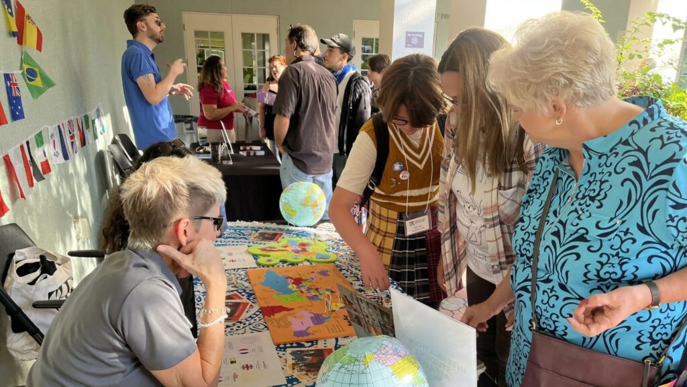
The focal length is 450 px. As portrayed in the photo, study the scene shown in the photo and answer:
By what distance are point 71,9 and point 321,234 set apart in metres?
2.54

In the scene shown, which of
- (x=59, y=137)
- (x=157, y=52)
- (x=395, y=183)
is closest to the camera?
(x=395, y=183)

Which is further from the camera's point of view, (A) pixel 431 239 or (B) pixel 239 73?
(B) pixel 239 73

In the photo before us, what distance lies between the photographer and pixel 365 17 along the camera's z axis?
26.3 feet

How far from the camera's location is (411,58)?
1.47 meters

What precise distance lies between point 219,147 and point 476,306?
293 centimetres

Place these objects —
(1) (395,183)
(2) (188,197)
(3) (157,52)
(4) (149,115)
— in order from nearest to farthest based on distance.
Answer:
1. (2) (188,197)
2. (1) (395,183)
3. (4) (149,115)
4. (3) (157,52)

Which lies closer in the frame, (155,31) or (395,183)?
(395,183)

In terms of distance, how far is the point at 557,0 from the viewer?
359 centimetres

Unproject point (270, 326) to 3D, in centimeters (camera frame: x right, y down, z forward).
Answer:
(-22, 39, 131)

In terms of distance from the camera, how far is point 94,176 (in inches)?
133

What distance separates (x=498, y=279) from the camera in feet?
4.52

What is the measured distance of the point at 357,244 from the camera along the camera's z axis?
4.90 feet

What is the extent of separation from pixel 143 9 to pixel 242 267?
2.37 m

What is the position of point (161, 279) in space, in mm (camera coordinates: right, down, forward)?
(-392, 185, 958)

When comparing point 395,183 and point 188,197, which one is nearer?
point 188,197

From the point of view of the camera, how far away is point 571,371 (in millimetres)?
902

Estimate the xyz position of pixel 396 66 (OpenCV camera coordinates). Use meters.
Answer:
(0.17, -0.42, 1.47)

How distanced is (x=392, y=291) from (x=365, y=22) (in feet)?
25.7

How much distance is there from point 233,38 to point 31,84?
596 centimetres

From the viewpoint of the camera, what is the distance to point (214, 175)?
1136 mm

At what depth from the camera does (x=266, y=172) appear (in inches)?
137

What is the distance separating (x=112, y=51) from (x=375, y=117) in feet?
13.4
